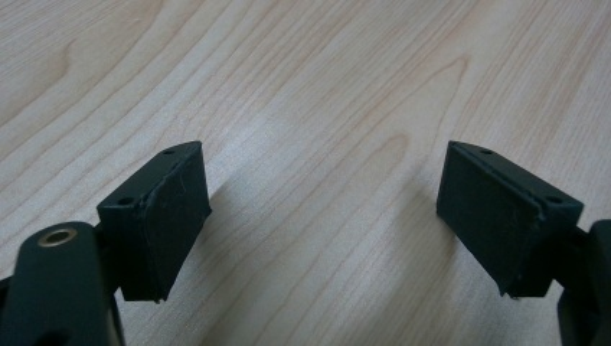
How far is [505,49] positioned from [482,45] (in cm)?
1.0

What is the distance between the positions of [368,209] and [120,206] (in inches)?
3.02

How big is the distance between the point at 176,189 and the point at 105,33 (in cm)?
10.6

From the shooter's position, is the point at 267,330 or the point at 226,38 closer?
the point at 267,330

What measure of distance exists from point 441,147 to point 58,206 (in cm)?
14.1

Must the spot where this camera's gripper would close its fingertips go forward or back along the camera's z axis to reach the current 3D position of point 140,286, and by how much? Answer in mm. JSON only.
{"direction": "back", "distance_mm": 38}

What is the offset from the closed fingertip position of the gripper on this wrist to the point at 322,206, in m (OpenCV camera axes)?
(0.001, 0.017, 0.003)

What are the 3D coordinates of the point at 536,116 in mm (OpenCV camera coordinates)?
(95, -24, 128)

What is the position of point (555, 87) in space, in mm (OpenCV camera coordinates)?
(108, -37, 134)

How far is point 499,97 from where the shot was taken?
0.429 feet

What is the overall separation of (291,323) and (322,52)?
108mm

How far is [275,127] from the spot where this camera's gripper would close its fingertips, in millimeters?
26

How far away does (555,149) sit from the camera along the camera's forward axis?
0.402ft

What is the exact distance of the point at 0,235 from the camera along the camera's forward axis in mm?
104

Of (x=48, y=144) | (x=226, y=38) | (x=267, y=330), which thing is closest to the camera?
(x=267, y=330)

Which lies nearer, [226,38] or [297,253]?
[297,253]

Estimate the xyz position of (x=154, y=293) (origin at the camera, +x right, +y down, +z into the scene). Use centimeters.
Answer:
(-3.4, 2.7, 7.1)

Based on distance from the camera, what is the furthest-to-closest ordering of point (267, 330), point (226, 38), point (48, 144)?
point (226, 38)
point (48, 144)
point (267, 330)

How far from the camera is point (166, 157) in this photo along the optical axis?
85 mm

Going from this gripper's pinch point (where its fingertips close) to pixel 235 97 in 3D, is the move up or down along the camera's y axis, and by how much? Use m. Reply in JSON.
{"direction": "up", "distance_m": 0.026}

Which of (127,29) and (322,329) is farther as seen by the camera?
(127,29)

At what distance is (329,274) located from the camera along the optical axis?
0.336ft

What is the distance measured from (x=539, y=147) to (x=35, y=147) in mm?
194

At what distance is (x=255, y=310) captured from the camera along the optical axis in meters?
0.10

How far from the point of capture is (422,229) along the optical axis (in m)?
0.11

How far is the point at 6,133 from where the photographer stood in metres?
0.12

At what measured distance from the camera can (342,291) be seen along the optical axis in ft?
0.33
